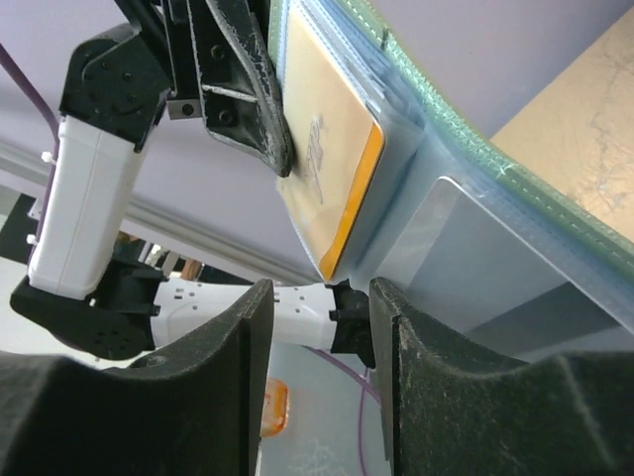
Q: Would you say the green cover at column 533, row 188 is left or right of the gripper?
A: right
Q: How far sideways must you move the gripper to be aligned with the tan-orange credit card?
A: 0.2in right
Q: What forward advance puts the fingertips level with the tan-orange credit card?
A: 0.5in
